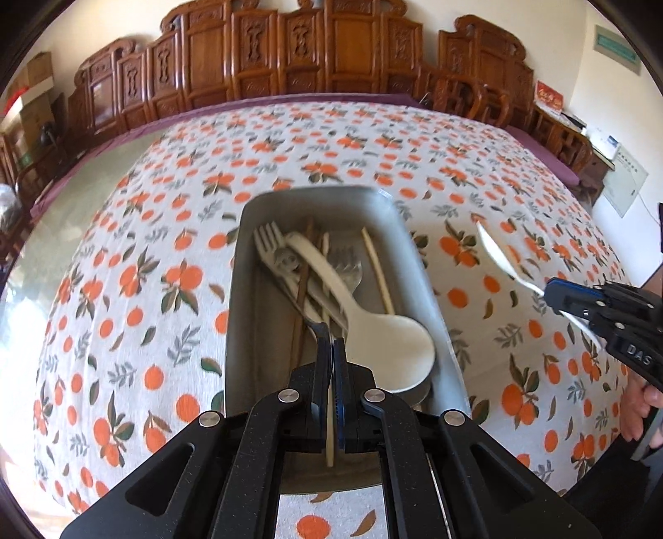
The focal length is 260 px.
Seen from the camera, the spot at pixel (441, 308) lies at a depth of 20.3 centimetres.
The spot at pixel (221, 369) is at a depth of 16.7 centimetres.
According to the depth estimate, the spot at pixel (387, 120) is 45.7 centimetres from the camera.
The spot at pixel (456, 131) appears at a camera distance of 47.1 centimetres.
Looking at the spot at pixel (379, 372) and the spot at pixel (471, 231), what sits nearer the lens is the spot at pixel (379, 372).
